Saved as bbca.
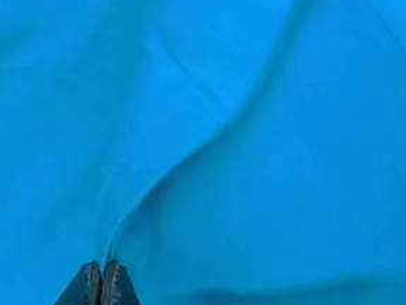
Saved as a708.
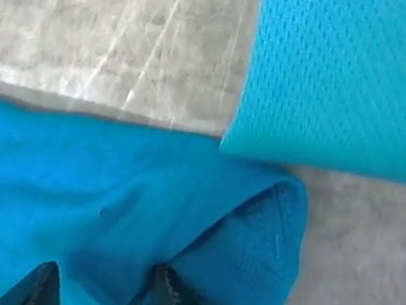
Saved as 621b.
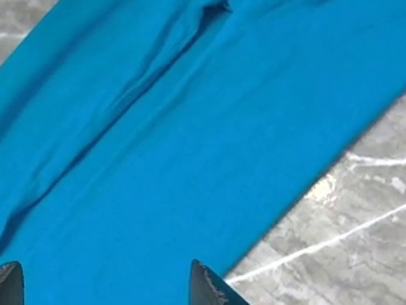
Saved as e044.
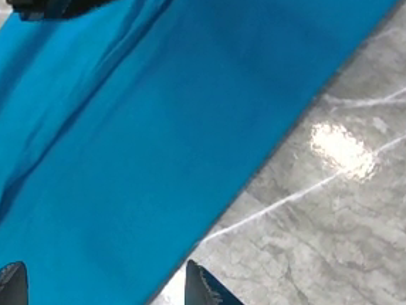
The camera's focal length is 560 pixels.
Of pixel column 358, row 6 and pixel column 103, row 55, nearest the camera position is pixel column 358, row 6.
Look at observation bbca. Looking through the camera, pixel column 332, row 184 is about 24.6 centimeters away.
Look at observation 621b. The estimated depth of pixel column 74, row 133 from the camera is 37.3 centimeters.
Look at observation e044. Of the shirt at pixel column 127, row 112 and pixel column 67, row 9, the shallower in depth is pixel column 67, row 9.
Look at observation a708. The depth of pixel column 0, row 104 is 14.1 centimeters.
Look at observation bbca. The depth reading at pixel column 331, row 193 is 24.6 centimeters.
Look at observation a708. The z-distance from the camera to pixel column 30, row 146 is 14.2 centimeters.
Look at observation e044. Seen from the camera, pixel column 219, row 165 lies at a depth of 33.2 centimeters.
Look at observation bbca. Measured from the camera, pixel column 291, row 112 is 24.1 centimeters away.
